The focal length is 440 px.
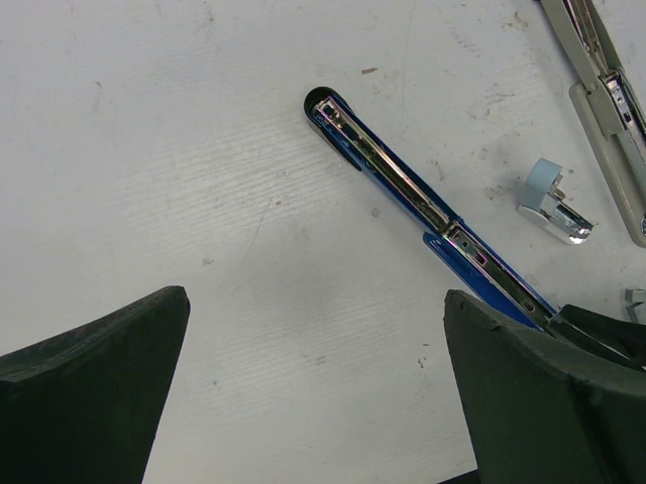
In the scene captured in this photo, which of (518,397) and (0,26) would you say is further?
(0,26)

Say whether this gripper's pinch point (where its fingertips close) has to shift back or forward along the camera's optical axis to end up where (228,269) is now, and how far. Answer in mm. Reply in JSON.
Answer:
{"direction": "forward", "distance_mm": 195}

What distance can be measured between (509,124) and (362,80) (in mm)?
124

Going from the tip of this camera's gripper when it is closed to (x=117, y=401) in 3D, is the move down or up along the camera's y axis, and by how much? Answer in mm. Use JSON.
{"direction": "down", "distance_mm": 19}

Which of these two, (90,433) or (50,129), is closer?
(90,433)

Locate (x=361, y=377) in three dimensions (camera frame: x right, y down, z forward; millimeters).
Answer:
(32, 112, 359)

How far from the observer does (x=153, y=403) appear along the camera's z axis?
0.402ft

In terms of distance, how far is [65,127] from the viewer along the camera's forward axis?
1.078 ft

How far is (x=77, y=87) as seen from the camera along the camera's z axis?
1.071 feet

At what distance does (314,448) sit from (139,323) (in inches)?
11.57

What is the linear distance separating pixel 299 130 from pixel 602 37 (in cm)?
23.8

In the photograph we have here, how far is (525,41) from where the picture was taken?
1.131 ft

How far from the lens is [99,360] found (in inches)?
3.66

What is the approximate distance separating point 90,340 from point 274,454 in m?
0.307

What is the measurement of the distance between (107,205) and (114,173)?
0.080ft

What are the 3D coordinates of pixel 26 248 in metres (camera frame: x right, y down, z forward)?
(-0.226, 0.005, 0.334)

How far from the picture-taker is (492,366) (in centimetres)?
10.4

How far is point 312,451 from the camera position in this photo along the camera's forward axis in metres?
0.362

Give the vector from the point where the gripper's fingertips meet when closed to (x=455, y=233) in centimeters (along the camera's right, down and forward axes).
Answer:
(10.3, -2.5, 17.9)

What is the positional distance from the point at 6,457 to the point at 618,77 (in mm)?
408

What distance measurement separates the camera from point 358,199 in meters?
0.347

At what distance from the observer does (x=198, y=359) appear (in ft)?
1.146

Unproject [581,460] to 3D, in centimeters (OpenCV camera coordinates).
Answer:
(4.1, 3.4, 6.7)

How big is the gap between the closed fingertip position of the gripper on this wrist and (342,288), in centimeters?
20.4
